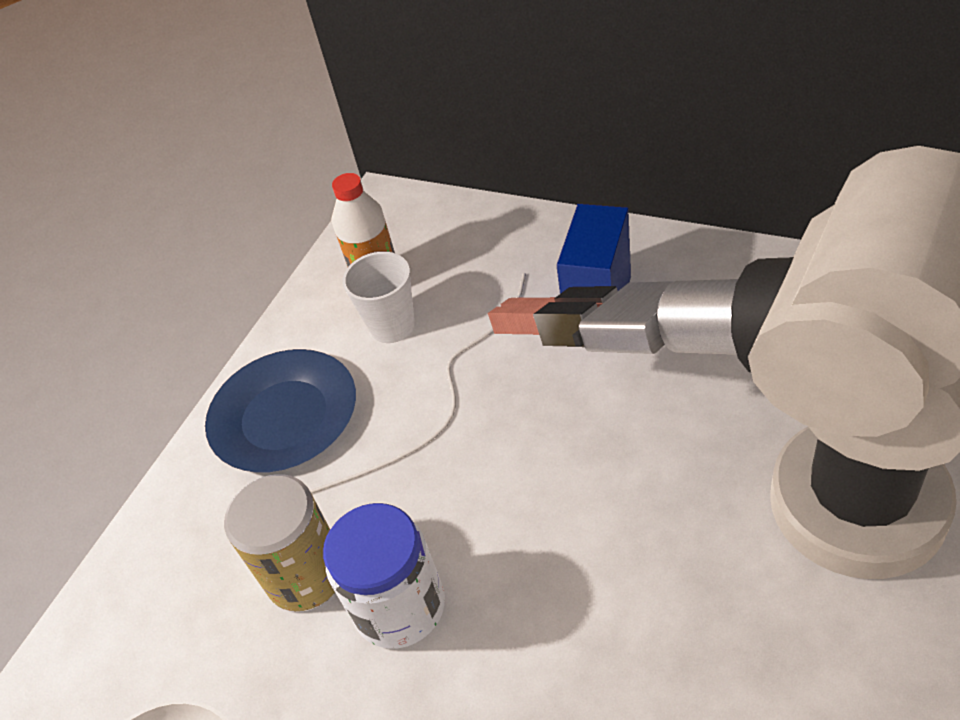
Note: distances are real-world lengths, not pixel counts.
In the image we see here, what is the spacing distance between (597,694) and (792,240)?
1.780 feet

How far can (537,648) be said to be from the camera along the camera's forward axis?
0.758 m

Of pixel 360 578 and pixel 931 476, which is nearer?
pixel 360 578

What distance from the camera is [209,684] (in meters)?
0.780

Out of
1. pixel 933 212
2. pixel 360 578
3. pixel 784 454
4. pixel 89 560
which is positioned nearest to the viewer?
pixel 933 212

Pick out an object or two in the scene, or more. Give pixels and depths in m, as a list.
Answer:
- cup (377, 281): 1.004 m

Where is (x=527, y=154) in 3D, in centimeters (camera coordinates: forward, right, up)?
(107.5, 5.5, 23.6)

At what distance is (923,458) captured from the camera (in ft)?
2.058

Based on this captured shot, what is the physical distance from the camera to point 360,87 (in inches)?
43.29

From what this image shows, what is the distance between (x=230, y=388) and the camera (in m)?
0.977

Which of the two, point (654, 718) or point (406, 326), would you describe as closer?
point (654, 718)

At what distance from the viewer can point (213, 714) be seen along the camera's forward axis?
2.377 feet

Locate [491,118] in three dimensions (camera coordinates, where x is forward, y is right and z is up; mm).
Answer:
(1056, 13, 273)

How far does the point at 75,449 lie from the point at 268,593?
1.300 m

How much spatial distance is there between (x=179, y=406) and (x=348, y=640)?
128.5 centimetres

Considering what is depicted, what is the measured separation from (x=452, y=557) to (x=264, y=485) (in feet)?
0.582

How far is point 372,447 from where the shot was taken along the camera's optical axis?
916 mm

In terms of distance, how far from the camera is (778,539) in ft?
2.586
